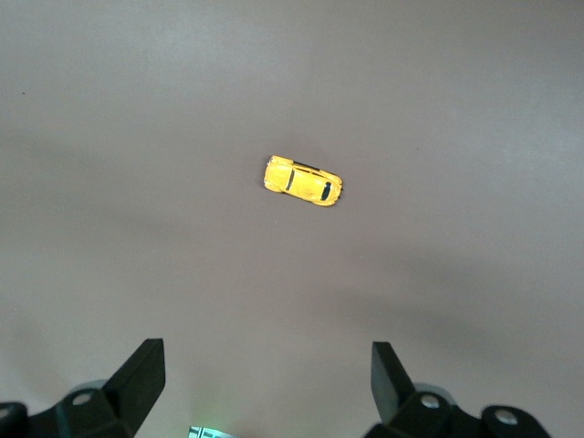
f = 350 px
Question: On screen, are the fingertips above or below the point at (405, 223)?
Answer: Below

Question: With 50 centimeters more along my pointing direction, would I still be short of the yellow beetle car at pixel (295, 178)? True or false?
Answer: False

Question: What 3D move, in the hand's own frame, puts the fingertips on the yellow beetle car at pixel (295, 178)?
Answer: 1.5 centimeters to the right, then 7.9 centimeters up, then 31.5 centimeters forward

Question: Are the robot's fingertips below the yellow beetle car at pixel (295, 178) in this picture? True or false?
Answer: True

